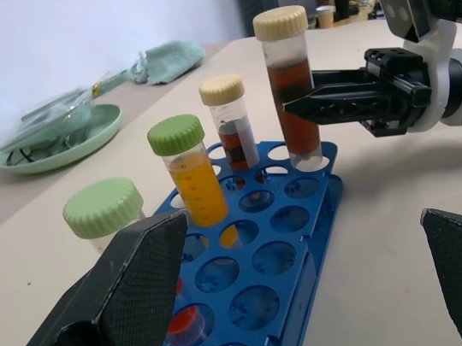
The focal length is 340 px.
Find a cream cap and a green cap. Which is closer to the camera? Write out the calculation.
Cream cap: pixel (282, 23), depth ~ 20.2 cm
Green cap: pixel (103, 208), depth ~ 14.8 cm
Comparison: 14.8 < 20.2
Closer to the camera: green cap
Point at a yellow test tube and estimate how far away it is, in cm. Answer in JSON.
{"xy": [175, 138], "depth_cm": 19.4}
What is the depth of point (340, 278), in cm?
23.1
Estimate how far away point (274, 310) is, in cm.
17.7
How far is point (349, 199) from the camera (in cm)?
29.3
